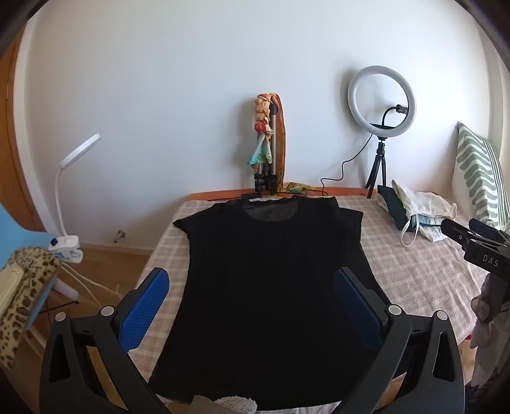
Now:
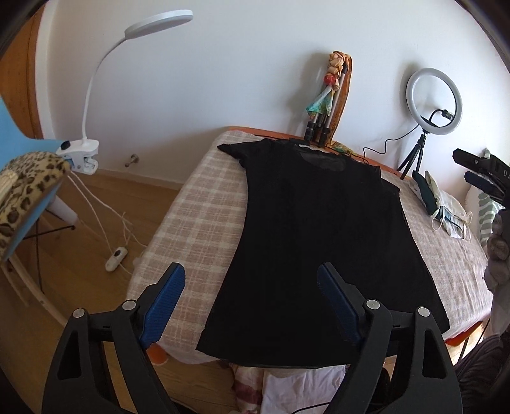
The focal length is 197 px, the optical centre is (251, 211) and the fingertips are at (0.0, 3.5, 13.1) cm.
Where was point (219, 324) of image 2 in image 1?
[165, 372]
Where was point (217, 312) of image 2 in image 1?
[161, 365]
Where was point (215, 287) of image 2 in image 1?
[160, 348]
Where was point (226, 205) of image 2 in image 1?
[172, 282]
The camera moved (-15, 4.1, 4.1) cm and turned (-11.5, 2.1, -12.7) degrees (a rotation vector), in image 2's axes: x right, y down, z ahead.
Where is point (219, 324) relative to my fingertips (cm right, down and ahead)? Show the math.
Same point in image 1: (165, 372)
Lens distortion: too large to triangulate
Estimated depth ≈ 18.1 cm
Right of the camera ≈ -3.4 cm
Down from the camera ≈ 12.1 cm
From the fingertips = (right, down, depth) - fingertips = (-3.4, 12.1, 18.1) - (0.0, 3.5, 13.1) = (-3.4, 8.6, 5.0) cm
Between the fingers? no
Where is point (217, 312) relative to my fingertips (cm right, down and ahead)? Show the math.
Same point in image 1: (161, 365)
Lens distortion: too large to triangulate
Estimated depth ≈ 19.1 cm
Right of the camera ≈ -3.7 cm
Down from the camera ≈ 11.1 cm
From the fingertips = (right, down, depth) - fingertips = (-3.7, 11.1, 19.1) - (0.0, 3.5, 13.1) = (-3.7, 7.6, 6.0) cm
Between the fingers? no
